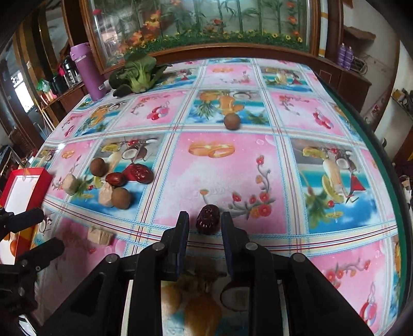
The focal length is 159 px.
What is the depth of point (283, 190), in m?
0.145
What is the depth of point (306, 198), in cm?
13.6
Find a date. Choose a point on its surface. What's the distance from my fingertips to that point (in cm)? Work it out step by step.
Where the fingertips would meet: at (205, 218), depth: about 12.9 cm
Date: at (207, 219), depth: about 12.4 cm
Forward = object depth - fingertip depth = 12.4 - 12.9 = -0.5 cm
Right of the fingertips: about 0.1 cm
Down from the fingertips: about -0.1 cm
Total distance = sqrt(forward^2 + right^2 + down^2) = sqrt((-0.5)^2 + 0.1^2 + (-0.1)^2) = 0.5 cm
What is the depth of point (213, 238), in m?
0.127
